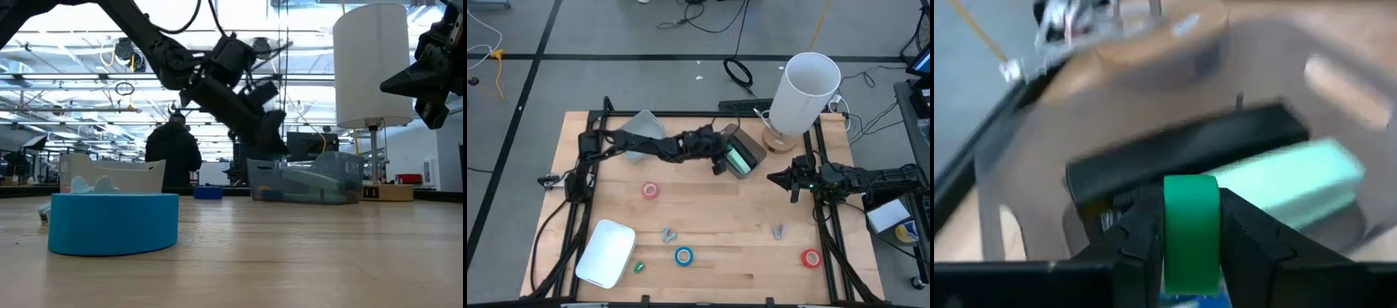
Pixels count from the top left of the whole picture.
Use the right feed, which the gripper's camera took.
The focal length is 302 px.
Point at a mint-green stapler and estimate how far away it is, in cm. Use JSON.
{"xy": [1296, 182], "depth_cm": 14.7}
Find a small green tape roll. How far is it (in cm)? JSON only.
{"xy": [1190, 234], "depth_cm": 8.9}
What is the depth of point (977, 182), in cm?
24.6
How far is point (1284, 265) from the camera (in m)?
0.06
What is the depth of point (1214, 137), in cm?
16.6
